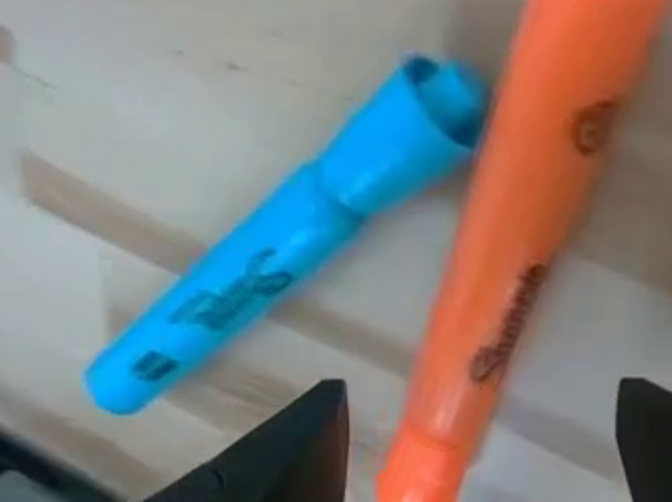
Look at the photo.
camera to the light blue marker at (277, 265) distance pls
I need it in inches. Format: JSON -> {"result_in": 4.7}
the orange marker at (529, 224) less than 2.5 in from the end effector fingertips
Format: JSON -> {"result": true}
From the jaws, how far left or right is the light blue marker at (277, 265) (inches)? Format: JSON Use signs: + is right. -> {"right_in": -1.4}
